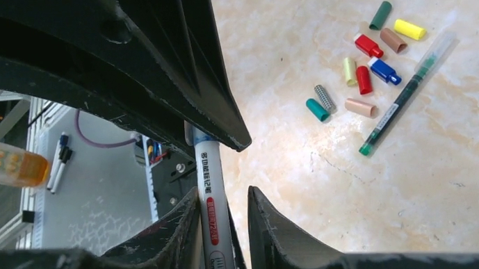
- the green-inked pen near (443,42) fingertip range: 11.1 in
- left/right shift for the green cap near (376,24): right: 6.4 in
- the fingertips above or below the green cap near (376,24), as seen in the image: below
